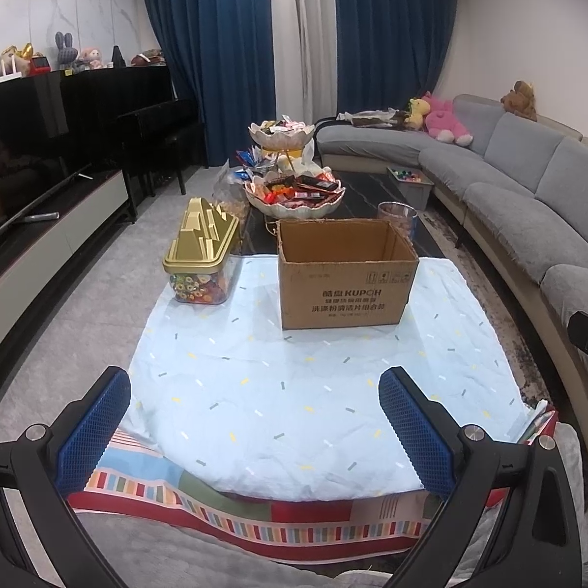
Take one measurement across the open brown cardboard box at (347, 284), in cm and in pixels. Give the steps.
Physical size ≈ 20.9 cm
Opposite edges: (344, 218), (349, 327)
Apparent size = sqrt((349 - 344)^2 + (327 - 218)^2) = 109 px
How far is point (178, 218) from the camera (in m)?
1.931
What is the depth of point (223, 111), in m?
2.458
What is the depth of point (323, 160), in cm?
203.6
